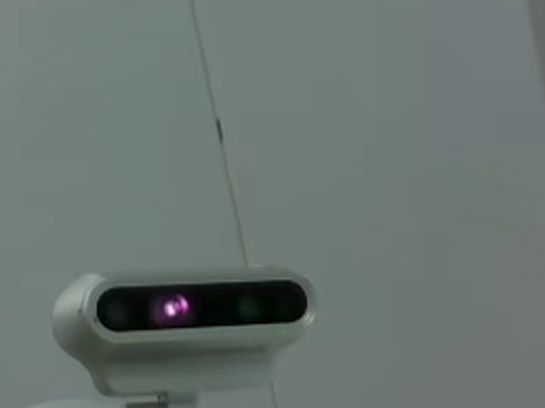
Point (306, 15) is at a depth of 144 cm.
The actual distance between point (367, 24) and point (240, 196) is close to 24 cm.
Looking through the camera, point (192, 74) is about 145 cm away.
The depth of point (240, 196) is 145 cm.
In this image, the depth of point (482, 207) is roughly 145 cm.
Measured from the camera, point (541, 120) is 145 cm away.
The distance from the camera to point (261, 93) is 145 cm.
